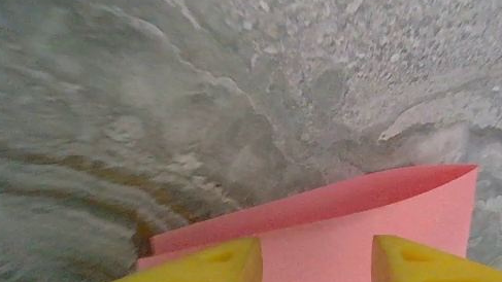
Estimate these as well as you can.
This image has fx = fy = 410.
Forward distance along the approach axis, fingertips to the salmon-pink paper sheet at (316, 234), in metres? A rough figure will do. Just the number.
0.02
